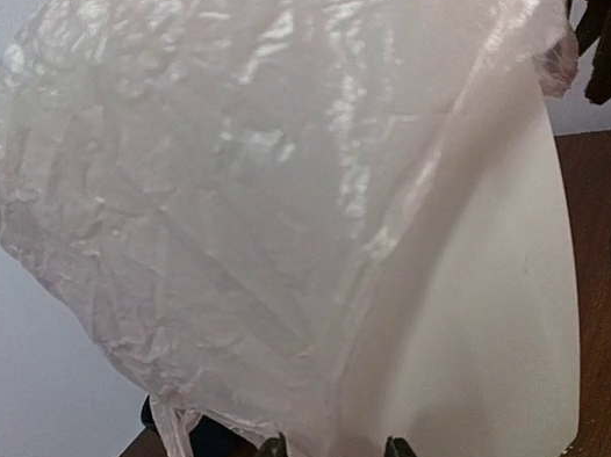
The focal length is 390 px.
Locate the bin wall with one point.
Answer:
(495, 347)

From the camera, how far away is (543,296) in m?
0.121

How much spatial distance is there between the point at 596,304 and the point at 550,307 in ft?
0.601

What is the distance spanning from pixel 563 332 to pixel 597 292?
17.1 centimetres

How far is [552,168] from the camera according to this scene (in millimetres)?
112

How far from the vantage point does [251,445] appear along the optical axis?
0.359 m

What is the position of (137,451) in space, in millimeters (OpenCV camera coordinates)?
(-253, 322, 474)

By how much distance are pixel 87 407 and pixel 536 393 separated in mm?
585

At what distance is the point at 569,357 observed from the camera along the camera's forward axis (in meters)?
0.143

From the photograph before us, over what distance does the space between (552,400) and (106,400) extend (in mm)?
575

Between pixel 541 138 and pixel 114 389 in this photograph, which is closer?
pixel 541 138

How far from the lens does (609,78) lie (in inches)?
6.31

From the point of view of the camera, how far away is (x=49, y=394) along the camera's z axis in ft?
1.500

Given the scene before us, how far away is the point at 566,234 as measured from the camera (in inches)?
4.90

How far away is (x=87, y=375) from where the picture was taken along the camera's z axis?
488mm

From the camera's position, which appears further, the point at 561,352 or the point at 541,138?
the point at 561,352

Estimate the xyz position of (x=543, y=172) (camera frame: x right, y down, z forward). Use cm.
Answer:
(7.6, -1.9, 11.0)
